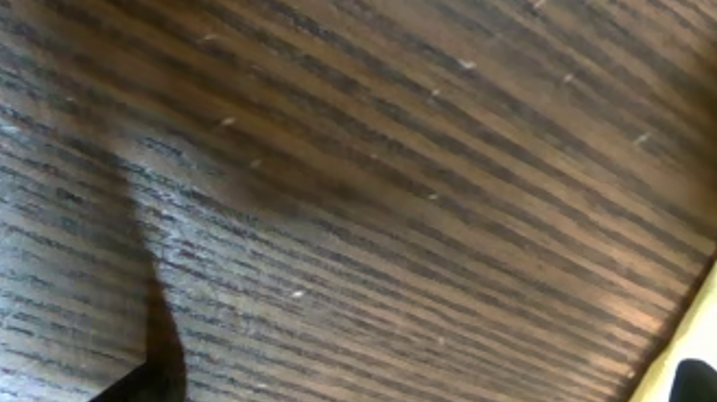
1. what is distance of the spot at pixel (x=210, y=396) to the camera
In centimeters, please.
10.3
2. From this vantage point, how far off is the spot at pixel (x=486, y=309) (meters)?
0.104
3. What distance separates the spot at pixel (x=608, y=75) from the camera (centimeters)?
8.7
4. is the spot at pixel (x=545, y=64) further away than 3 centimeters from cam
Yes
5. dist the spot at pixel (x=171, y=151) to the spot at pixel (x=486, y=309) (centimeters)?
5.0
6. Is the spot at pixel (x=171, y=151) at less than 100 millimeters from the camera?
Yes
